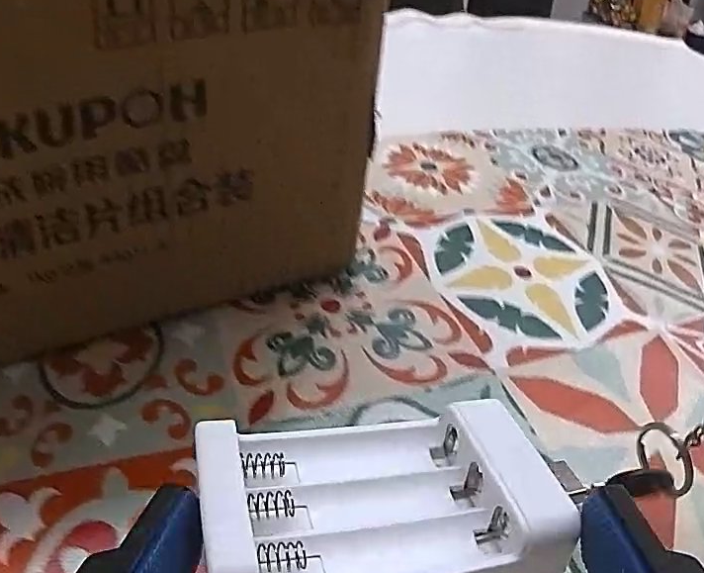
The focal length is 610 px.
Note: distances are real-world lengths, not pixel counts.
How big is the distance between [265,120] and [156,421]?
102 mm

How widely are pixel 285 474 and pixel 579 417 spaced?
12.2 centimetres

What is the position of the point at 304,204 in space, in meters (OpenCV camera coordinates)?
(-0.017, -0.029, 0.216)

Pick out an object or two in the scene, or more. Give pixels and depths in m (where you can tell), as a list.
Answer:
- metal key ring (665, 455)
- white plastic battery holder (379, 520): 0.115 m
- open brown corrugated cardboard box (43, 158): 0.158 m

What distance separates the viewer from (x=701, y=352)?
0.232 meters

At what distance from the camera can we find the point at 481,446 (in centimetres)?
12.5

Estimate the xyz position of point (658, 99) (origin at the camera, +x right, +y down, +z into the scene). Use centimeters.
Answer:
(28.0, -18.0, 49.6)

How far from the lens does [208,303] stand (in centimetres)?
22.6

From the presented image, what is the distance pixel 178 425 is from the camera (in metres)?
0.186

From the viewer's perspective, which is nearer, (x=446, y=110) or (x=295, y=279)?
(x=295, y=279)

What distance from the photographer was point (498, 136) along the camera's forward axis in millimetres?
376

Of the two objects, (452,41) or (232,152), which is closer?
(232,152)

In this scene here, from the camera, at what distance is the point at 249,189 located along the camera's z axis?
0.201m

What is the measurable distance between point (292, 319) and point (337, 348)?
0.023 metres

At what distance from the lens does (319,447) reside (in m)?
0.130

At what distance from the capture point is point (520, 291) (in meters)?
0.253

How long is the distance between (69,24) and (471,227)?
204 mm

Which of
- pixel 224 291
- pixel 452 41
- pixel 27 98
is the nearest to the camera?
pixel 27 98
